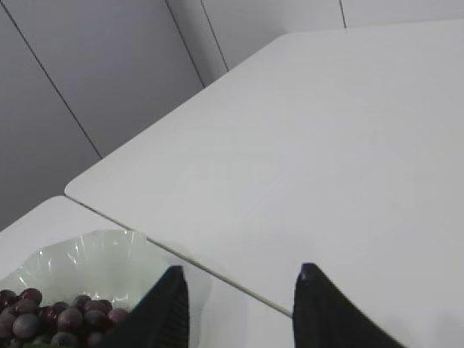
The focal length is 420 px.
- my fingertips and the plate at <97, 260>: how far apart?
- 33.8 cm
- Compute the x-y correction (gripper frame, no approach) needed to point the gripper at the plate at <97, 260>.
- left by 13.8 cm / down by 16.8 cm
